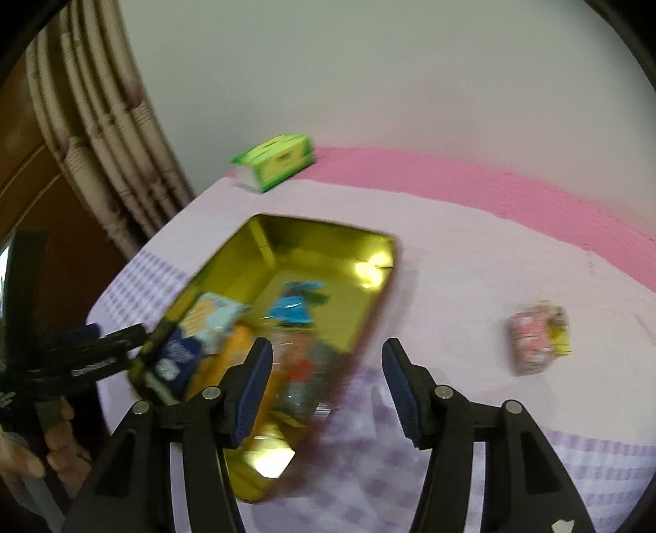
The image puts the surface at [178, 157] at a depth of 78.8 centimetres.
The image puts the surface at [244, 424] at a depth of 7.1 centimetres.
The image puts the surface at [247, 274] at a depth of 25.8 centimetres.
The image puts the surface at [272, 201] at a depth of 35.6 centimetres.
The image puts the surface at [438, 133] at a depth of 37.3 centimetres.
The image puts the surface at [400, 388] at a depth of 8.5 centimetres.
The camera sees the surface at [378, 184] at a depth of 33.0 centimetres.
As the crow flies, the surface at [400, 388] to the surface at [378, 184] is 30.2 centimetres.
